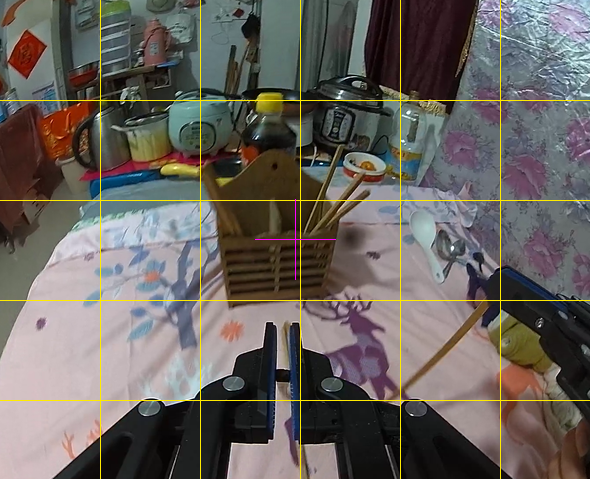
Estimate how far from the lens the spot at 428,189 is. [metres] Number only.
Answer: 0.686
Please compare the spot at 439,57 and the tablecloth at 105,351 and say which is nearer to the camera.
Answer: tablecloth at 105,351
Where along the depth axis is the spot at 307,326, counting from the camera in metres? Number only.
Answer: 0.349
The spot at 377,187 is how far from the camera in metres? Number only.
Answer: 0.671
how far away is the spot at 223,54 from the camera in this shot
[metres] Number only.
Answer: 1.816
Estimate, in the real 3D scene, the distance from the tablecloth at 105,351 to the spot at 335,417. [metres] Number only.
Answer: 0.347
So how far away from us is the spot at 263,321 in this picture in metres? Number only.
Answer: 0.350
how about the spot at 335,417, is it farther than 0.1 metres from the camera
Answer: Nope
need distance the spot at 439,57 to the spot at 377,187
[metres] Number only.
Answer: 0.428
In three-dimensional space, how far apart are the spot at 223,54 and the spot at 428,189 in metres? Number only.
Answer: 2.041
